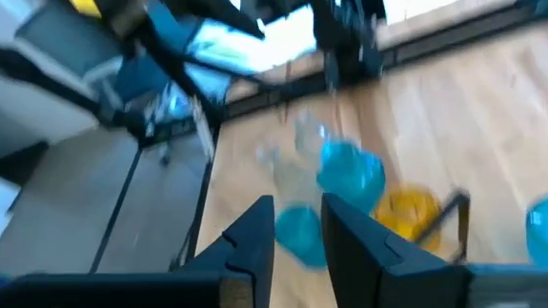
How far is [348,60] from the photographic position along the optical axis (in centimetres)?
65.7

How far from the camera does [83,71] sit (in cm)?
186.1

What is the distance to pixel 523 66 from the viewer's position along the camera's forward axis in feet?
1.741

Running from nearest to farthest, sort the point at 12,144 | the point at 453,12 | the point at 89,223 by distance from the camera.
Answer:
the point at 453,12, the point at 89,223, the point at 12,144

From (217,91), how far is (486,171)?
2.032 feet

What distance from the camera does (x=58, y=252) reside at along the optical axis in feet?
7.515

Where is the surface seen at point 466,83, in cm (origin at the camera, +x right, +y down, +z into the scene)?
(34.7, -12.8, 56.2)

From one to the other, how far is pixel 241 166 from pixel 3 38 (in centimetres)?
302.0

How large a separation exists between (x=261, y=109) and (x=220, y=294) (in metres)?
0.754

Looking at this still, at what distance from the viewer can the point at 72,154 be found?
3189 mm

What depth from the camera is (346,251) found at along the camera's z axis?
78mm

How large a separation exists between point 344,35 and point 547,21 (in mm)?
357

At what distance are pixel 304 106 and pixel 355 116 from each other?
0.438ft

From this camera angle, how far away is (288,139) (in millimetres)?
649

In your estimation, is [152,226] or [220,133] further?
[152,226]

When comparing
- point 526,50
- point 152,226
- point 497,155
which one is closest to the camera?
point 497,155

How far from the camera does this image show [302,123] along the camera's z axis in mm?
448

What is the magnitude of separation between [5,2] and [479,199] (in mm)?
3264

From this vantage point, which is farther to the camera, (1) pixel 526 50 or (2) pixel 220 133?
(2) pixel 220 133

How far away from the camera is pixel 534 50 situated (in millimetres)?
539

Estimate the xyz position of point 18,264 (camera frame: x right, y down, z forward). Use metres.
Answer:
(-2.074, 0.896, 2.442)

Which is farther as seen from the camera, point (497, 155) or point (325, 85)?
point (325, 85)

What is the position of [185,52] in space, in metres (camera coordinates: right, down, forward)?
(-0.190, -0.217, 0.658)
